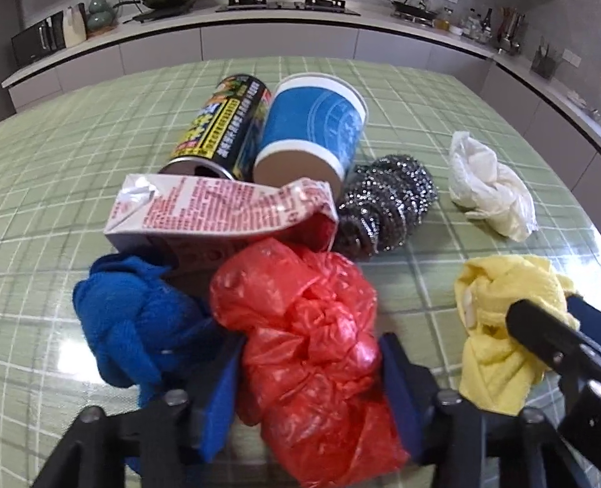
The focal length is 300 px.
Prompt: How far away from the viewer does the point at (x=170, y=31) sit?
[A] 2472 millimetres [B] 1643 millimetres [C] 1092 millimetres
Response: C

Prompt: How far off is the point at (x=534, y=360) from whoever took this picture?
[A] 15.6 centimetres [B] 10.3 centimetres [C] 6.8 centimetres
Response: B

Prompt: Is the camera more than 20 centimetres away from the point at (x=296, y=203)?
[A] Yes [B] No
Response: B

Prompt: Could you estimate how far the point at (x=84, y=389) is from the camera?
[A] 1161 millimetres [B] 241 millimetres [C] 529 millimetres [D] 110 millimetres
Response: D

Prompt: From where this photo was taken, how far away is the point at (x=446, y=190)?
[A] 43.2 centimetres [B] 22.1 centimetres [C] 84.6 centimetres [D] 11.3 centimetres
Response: B

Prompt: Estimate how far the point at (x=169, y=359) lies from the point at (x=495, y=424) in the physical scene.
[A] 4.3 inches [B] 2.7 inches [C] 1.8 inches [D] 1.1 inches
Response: A

